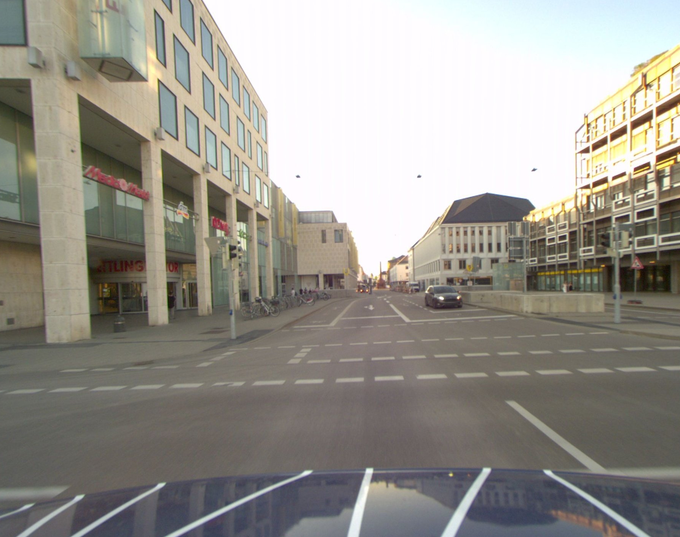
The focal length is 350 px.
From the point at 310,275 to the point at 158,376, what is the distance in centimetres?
6405

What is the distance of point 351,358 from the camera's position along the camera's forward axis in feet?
27.6

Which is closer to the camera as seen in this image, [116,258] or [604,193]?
[116,258]

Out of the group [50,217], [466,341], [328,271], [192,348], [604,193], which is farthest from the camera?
[328,271]

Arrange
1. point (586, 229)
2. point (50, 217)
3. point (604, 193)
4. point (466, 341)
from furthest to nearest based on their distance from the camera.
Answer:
1. point (586, 229)
2. point (604, 193)
3. point (50, 217)
4. point (466, 341)

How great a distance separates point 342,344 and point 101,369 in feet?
20.4

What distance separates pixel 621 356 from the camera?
269 inches

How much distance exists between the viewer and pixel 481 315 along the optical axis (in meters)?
16.0

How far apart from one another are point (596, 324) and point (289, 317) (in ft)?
50.4

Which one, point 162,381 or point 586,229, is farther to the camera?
point 586,229

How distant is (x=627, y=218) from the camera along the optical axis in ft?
105

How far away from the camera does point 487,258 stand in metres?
65.5

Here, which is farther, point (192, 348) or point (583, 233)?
point (583, 233)

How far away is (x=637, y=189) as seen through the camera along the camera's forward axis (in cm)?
3107

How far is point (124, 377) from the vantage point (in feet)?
25.7

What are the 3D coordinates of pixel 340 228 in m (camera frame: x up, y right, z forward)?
(7.65, 0.44, 68.36)

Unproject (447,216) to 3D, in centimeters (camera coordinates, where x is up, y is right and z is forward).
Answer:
(1007, 2160, 6781)

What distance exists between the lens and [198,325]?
18.8 metres

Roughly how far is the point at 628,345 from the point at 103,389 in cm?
1162

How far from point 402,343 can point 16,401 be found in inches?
322

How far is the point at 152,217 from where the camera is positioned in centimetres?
1829

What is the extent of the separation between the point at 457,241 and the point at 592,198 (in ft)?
98.0

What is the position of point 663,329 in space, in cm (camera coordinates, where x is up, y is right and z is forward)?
(-195, 1046, 1017)
